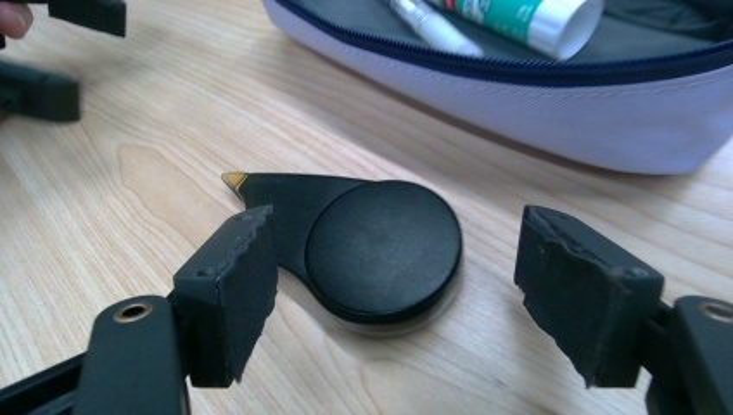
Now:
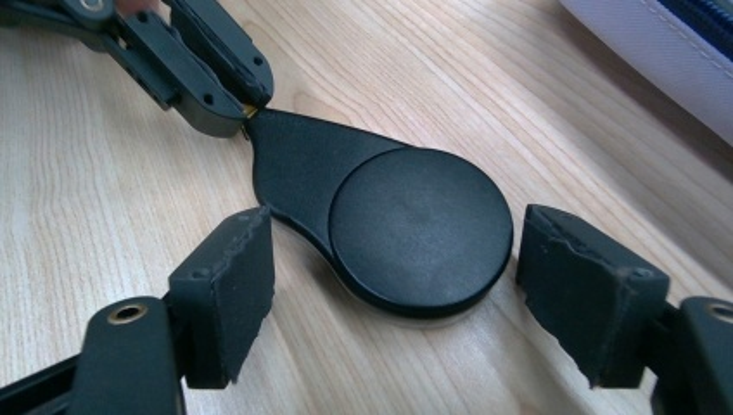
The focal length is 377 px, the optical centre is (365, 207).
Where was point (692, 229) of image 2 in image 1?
[375, 136]
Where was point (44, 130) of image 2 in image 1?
out of view
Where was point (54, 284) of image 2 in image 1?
out of view
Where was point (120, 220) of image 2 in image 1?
out of view
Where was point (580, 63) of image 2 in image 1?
[312, 61]
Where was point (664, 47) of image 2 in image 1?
[313, 35]
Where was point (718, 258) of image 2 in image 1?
[388, 147]
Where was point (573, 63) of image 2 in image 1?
[308, 62]
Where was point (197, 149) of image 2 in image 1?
[48, 207]
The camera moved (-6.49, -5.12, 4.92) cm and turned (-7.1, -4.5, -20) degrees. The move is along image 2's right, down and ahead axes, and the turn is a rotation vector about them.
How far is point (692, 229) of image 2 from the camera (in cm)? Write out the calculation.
Match in image 1: (375, 136)
Lens distortion: small
Corrected for the turn = (375, 136) rotated by (7.1, 4.5, 20) degrees = (438, 100)
Disparity in x = 438 - 692 = -254 px
Pixels from centre = 438 - 365 = 73 px
Depth = (focal length * move right - pixels from centre * move ahead) / disparity = (377 * (-6.49) - 73 * 4.92) / (-254) = (-2446.73 - 359.16) / (-254) = -2805.89 / (-254) = 11.0 cm
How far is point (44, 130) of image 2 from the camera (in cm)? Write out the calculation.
Match in image 1: out of view, so can't triangulate
Depth by eye: about 15.1 cm
